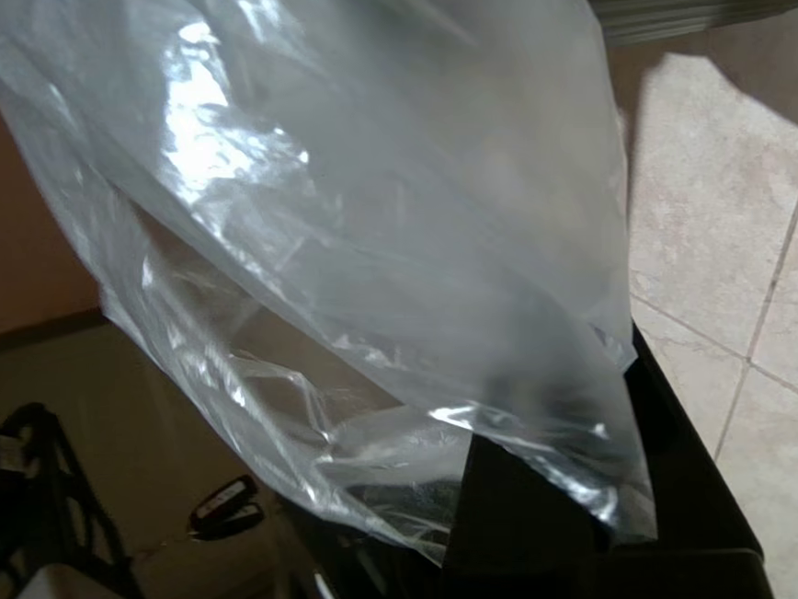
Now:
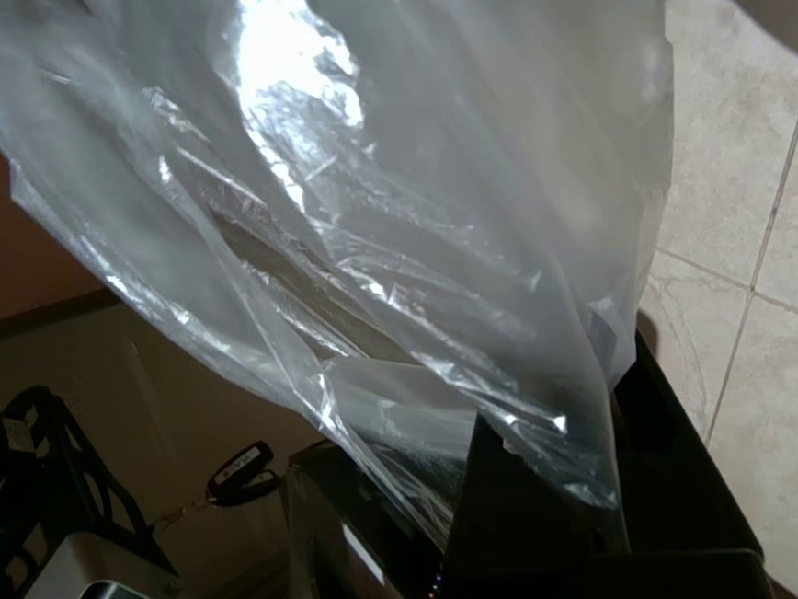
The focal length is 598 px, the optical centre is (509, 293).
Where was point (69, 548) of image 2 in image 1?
[43, 582]
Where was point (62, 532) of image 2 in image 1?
[40, 562]
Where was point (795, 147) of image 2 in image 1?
[797, 221]
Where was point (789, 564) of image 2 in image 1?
out of view
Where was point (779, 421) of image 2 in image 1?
[771, 498]
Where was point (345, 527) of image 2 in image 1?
[318, 577]
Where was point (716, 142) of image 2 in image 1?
[716, 207]
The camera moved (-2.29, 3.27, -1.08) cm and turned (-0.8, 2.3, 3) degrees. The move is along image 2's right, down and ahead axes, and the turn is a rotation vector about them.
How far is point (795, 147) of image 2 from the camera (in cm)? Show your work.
Same point in image 1: (797, 221)
Lens distortion: small
With the camera's turn undone = (797, 221) rotated by (0.8, -2.3, -3) degrees = (764, 200)
Shift in y = 200 - 147 = 53 px
Pixels from centre = 200 - 293 = -93 px
Depth = (focal length * move down - pixels from centre * move ahead) / shift = (598 * 3.27 - (-93) * (-1.08)) / 53 = (1955.46 - 100.44) / 53 = 1855.02 / 53 = 35.0 cm
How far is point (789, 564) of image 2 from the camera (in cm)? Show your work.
Same point in image 1: out of view, so can't triangulate
Estimated depth ~ 46.4 cm
